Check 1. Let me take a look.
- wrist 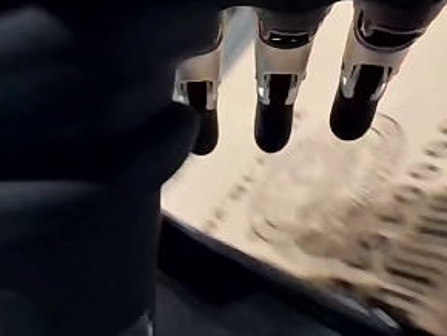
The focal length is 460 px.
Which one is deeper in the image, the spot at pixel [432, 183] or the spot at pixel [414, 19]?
spot at pixel [432, 183]

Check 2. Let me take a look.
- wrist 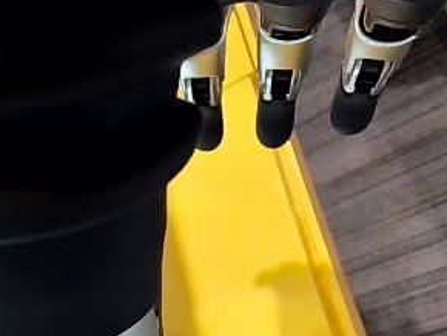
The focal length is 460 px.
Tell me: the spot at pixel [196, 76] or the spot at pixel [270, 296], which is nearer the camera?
spot at pixel [196, 76]

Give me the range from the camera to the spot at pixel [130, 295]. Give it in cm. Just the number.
6

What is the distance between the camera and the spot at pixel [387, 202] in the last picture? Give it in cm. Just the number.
63

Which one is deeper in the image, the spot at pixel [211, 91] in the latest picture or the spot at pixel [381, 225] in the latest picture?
spot at pixel [381, 225] in the latest picture

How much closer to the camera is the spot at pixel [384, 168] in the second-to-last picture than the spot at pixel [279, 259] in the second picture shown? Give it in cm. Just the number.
26

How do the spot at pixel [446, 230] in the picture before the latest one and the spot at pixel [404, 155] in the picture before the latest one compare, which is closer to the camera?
spot at pixel [446, 230] in the picture before the latest one

